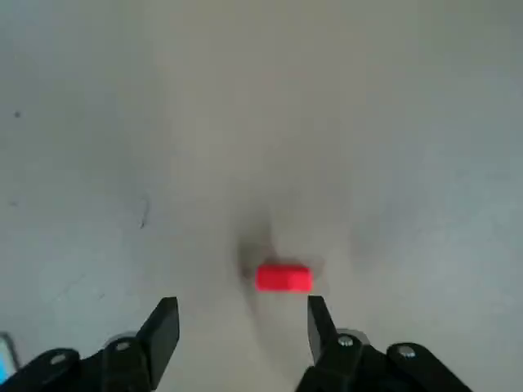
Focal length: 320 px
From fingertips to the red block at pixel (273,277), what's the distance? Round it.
3cm
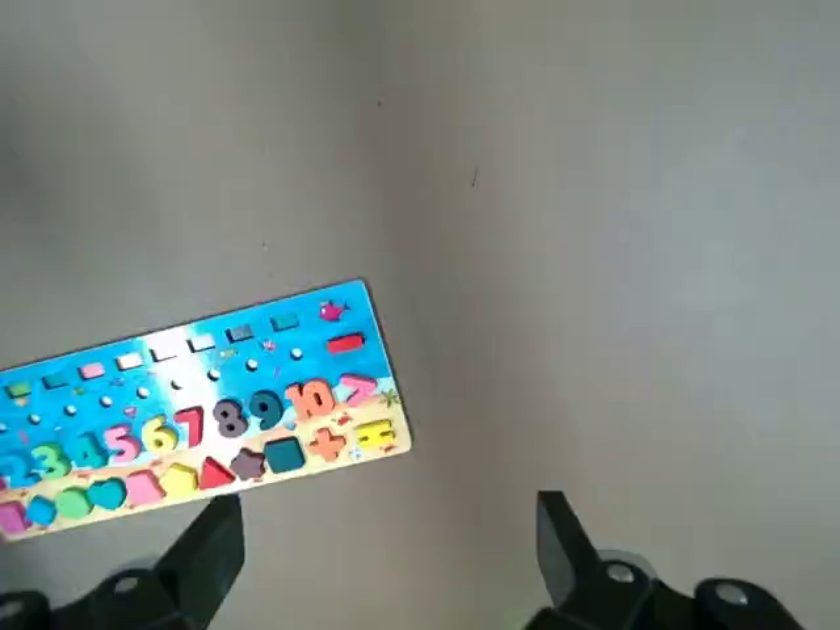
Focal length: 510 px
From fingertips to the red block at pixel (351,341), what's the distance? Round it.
32cm
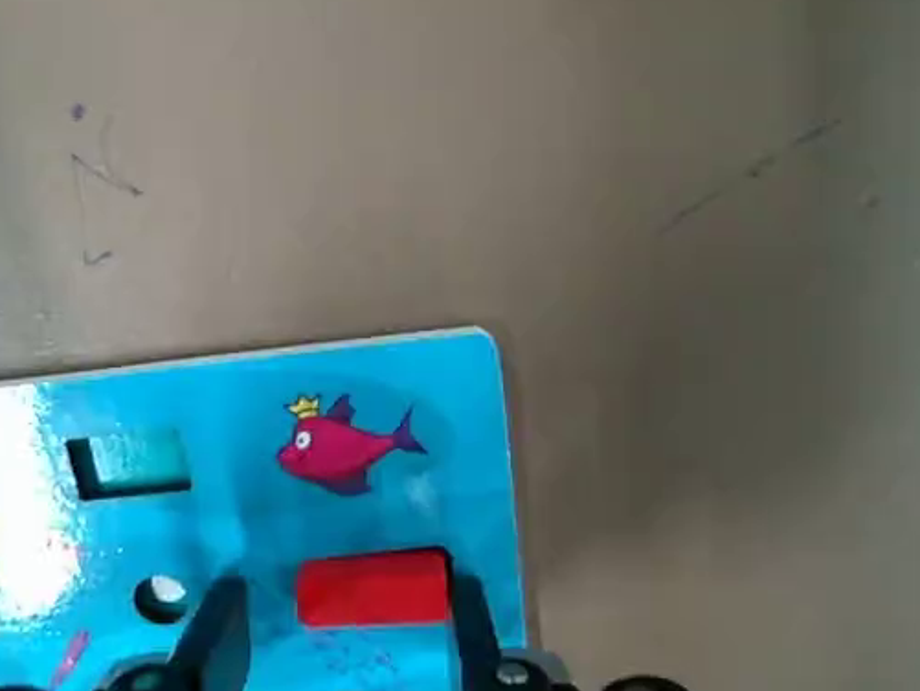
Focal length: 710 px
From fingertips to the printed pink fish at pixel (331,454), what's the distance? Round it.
3cm
